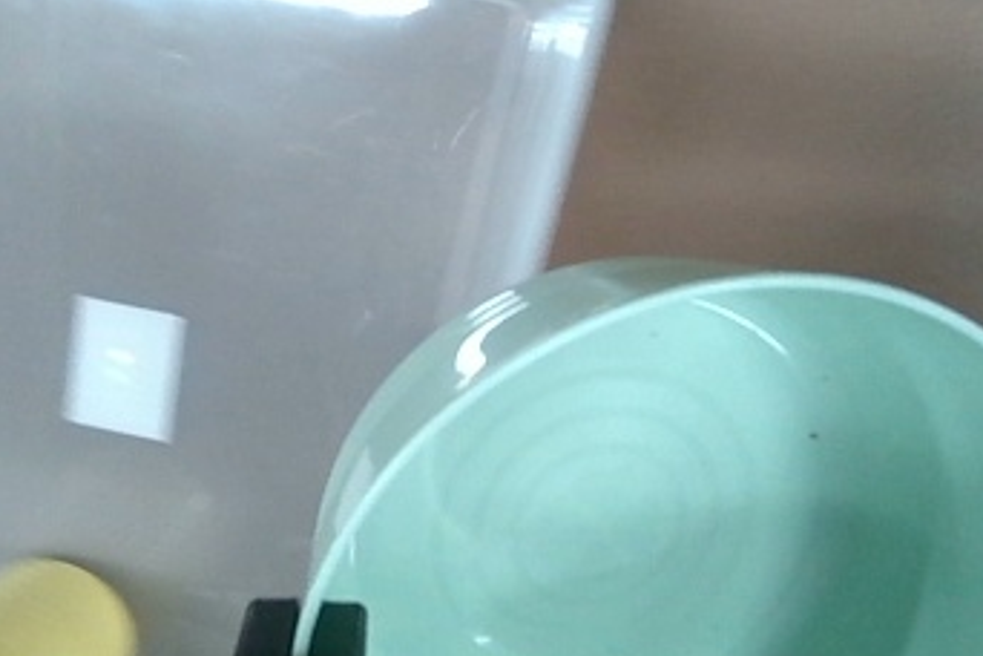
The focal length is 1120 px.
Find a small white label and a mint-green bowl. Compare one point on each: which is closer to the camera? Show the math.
Small white label: pixel (125, 346), depth ≈ 37.7 cm
Mint-green bowl: pixel (740, 539), depth ≈ 20.6 cm
Depths: 20.6 < 37.7
Closer: mint-green bowl
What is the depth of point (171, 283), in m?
0.370
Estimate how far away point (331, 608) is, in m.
0.156
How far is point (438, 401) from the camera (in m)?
0.144
